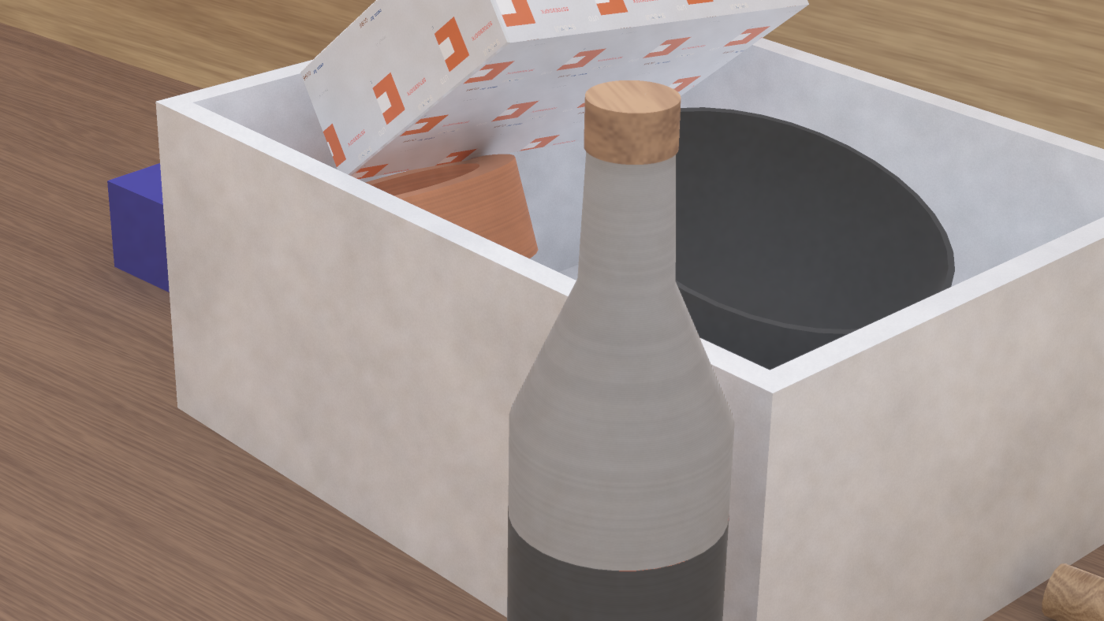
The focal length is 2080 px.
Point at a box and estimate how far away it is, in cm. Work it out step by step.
Location: (508, 71)
Edges: (310, 99), (791, 16)
Span in pixels = sqrt((791 - 310)^2 + (99 - 16)^2) = 488 px
True span ≈ 24.3 cm
Distance = focal length * true span / span in pixels = 2080 * 24.3 / 488 = 103.6 cm
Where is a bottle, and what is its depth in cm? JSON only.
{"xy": [621, 403], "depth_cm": 66.4}
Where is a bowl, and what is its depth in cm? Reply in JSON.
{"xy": [794, 236], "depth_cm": 95.1}
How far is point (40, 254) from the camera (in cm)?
125.6
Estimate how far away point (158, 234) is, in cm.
120.1
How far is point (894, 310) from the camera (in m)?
0.905
